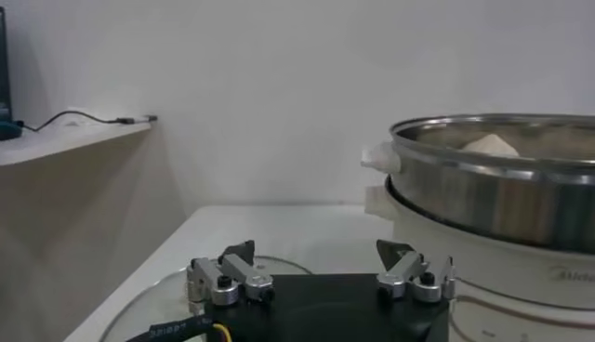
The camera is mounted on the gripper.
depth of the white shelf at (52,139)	50.6 centimeters
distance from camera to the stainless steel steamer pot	23.5 centimeters
